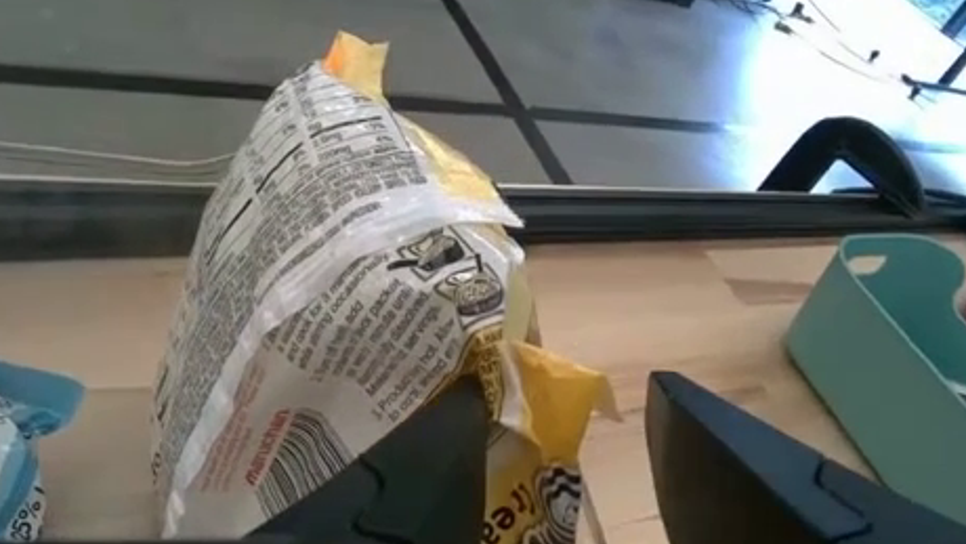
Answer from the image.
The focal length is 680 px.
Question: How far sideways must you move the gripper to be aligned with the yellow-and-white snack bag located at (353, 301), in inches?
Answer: left: 1.3

